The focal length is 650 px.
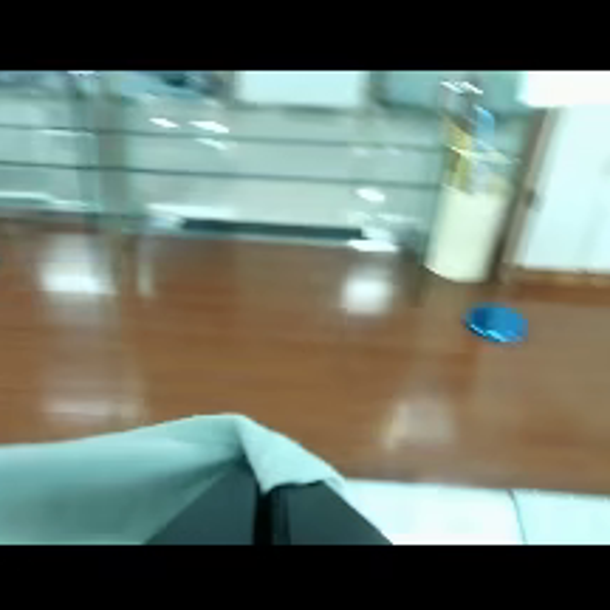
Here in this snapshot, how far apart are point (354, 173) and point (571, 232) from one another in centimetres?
43.2

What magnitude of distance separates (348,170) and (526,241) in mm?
374

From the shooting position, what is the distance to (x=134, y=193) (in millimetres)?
1368

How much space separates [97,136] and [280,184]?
383mm

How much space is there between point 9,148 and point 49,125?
0.106 m

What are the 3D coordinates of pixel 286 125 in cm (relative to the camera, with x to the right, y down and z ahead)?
(-3.7, -34.8, 128.3)

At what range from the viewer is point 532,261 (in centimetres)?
132.6

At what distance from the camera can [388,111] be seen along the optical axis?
1.261 metres

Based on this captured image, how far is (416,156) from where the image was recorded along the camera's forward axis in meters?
1.301

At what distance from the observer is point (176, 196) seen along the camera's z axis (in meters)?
1.370

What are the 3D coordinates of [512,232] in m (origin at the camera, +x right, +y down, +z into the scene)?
(0.400, -0.138, 1.295)

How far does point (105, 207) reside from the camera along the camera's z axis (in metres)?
1.385

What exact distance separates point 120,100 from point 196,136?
16.1 centimetres

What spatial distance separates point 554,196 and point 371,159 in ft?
1.141

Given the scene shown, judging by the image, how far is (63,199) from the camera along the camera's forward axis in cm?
137.7

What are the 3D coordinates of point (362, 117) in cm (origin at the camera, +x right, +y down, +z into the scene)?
(10.9, -35.7, 126.8)

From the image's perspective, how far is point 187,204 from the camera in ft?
4.526

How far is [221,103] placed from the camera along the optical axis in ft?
4.148
